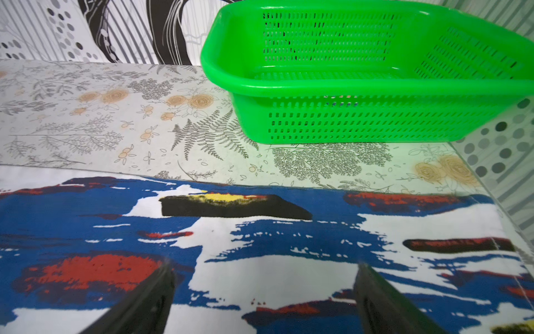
Q: How far must the jaws travel forward to reach the level of the green plastic basket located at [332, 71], in cm? No need to be exact. Return JSON.
A: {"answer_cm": 34}
Q: Gripper pointing at the fabric located at [266, 249] with under 2.5cm of offset from its axis? Return JSON.
A: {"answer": false}
Q: How far in front of the end effector tip, along its axis, is the fabric located at [266, 249], in cm? No need to be exact. Return JSON.
A: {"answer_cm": 6}
Q: Should you shift left or right to be lined up with the green plastic basket? Return JSON.
A: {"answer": "right"}
Q: how much up/down does the arm need to go, in the tool frame, to face the green plastic basket straight on
Give it in cm. No need to be exact. Return JSON. Positive means down.
A: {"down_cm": -8}
